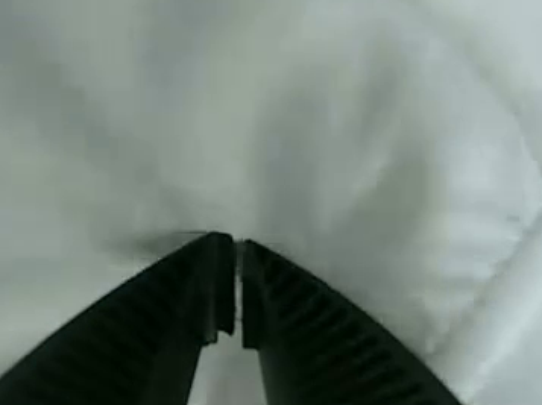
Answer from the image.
From where the picture was taken, the surface at (431, 146) is about 13.0 cm away.
The picture puts the surface at (185, 217) at a depth of 13.4 cm.
The distance between the camera and the surface at (497, 393) comes out to 15.5 cm.
